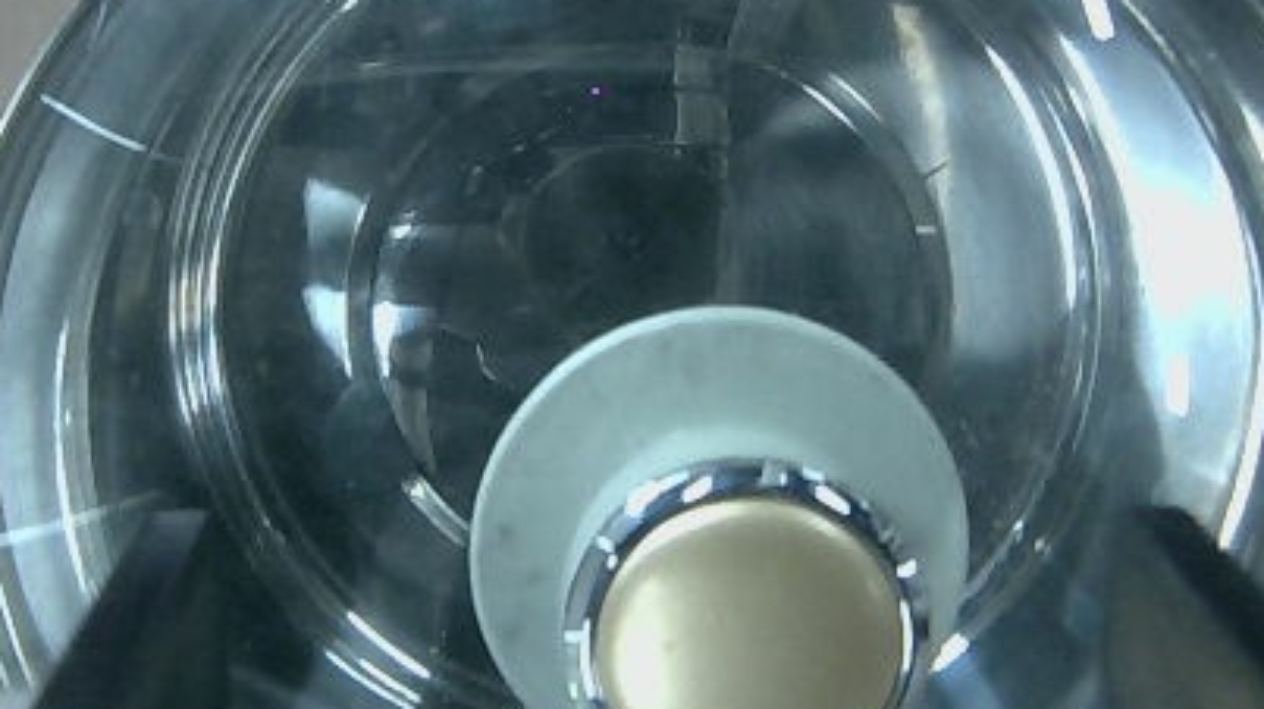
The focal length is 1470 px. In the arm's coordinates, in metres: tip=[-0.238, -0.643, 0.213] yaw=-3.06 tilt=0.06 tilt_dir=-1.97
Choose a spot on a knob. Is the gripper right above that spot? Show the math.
Knob: pixel (744, 625)
Spot straight below the gripper: (645, 487)
Gap right in the picture ≈ 0.011 m
Gap up in the picture ≈ -0.016 m
Picture right, in the arm's axes = (cos(yaw), sin(yaw)) = (cos(-3.06), sin(-3.06)) = (-0.997, -0.082)
Picture up, in the arm's axes = (-sin(yaw), cos(yaw)) = (0.082, -0.997)
Move = gap right · picture right + gap up · picture up = 0.011 · (-0.997, -0.082) + (-0.016) · (0.082, -0.997) = (-0.012, 0.015) m
Target = tip + move = (-0.238, -0.643) + (-0.012, 0.015) = (-0.250, -0.628) m
Length of the move = √((-0.012)² + 0.015²) = 0.019 m
Lined up (within 0.02 m)? 0.019 < 0.02, so yes
